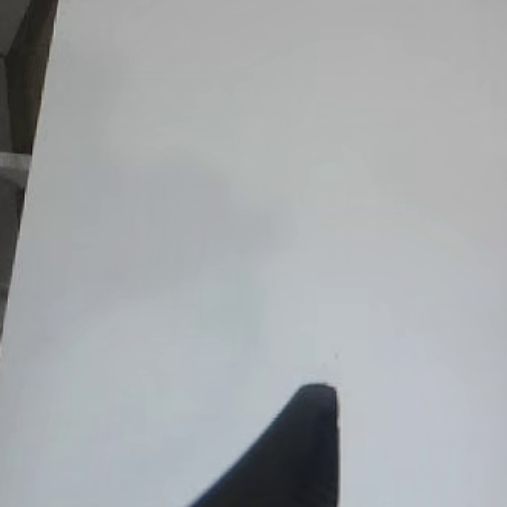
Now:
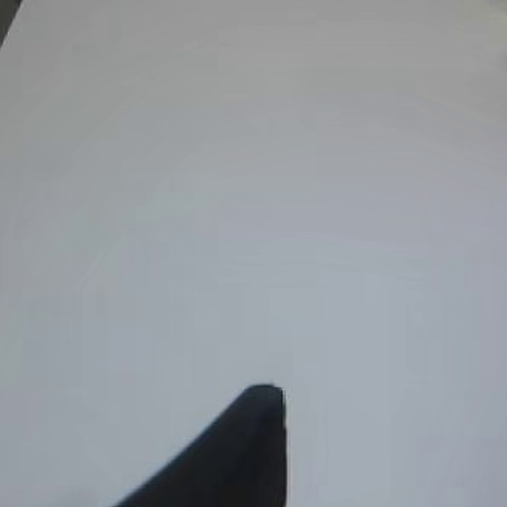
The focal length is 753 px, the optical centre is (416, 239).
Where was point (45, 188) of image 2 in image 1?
[123, 306]
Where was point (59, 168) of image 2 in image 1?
[134, 280]
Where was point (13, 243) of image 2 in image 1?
[101, 376]
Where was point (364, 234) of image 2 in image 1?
[449, 399]
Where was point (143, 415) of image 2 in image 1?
out of view
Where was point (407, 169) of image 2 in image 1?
[496, 313]
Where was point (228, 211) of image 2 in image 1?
[308, 353]
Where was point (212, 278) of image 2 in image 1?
hidden
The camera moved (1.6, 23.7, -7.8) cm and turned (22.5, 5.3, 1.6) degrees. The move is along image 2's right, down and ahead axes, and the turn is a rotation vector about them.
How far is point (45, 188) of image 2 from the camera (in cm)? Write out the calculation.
In image 1: (123, 306)
Lens distortion: small
Corrected for the turn = (123, 306) rotated by (-22.5, -5.3, -1.6) degrees = (1, 655)
Parallax in y = 655 - 188 = 467 px
Pixels from centre = 655 - 239 = 416 px
Depth = (focal length * move down - pixels from centre * move ahead) / parallax = (753 * 23.7 - 416 * (-7.8)) / 467 = (17846.1 - (-3244.8)) / 467 = 21090.9 / 467 = 45.2 cm
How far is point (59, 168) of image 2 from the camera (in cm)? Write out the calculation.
In image 1: (134, 280)
Lens distortion: small
Corrected for the turn = (134, 280) rotated by (-22.5, -5.3, -1.6) degrees = (19, 620)
Parallax in y = 620 - 168 = 452 px
Pixels from centre = 620 - 239 = 381 px
Depth = (focal length * move down - pixels from centre * move ahead) / parallax = (753 * 23.7 - 381 * (-7.8)) / 452 = (17846.1 - (-2971.8)) / 452 = 20817.9 / 452 = 46.1 cm
